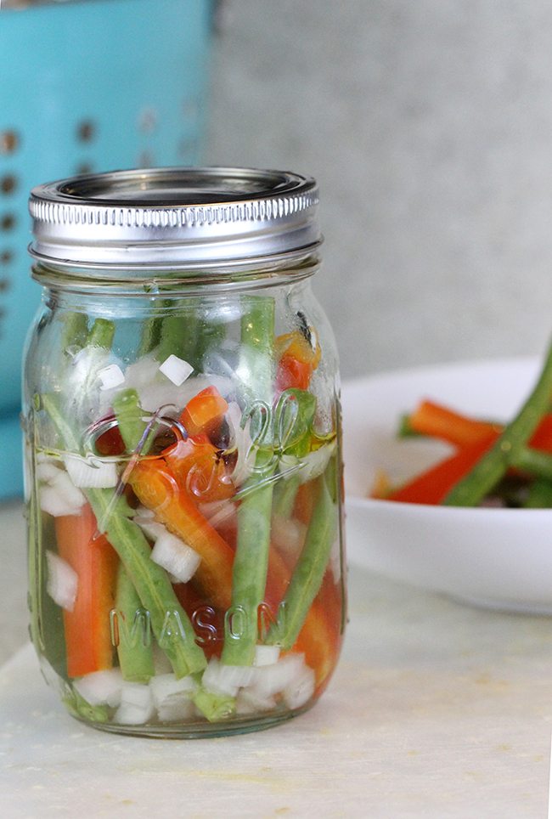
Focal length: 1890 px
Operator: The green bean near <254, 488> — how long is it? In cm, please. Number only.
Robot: 9.2
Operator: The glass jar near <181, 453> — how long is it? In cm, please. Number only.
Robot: 14.1
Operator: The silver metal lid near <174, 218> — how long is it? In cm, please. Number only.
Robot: 6.9
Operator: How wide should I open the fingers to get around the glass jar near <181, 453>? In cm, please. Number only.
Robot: 7.7
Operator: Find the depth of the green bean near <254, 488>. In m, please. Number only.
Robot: 0.469
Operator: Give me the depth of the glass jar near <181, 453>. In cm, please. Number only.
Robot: 46.2
